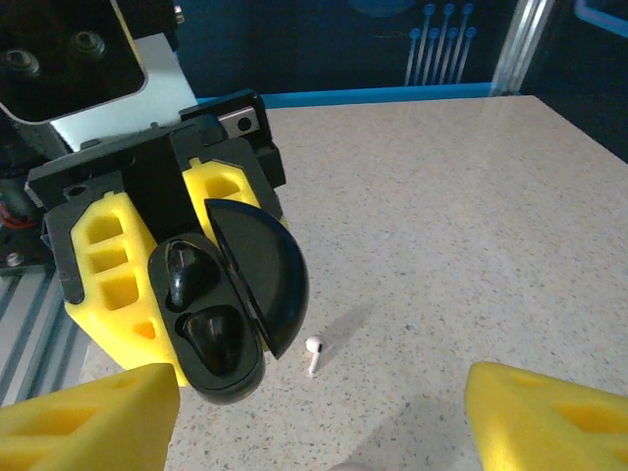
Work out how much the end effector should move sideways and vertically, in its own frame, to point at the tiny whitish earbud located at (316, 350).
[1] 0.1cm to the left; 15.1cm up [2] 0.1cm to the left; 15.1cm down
2

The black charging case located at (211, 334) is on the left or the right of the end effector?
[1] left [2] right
1

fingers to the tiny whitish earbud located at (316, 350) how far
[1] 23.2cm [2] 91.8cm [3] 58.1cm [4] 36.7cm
1

